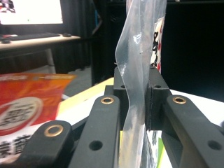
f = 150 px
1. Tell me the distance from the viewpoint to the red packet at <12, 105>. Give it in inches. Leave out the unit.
8.3
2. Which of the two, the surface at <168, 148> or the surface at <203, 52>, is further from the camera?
surface at <203, 52>
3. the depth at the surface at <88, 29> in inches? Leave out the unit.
103.7
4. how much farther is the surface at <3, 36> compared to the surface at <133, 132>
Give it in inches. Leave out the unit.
51.9
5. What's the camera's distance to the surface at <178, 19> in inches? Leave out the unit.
32.8
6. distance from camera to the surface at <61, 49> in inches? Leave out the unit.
98.3
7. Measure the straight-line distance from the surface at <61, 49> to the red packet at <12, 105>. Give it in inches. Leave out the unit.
96.6
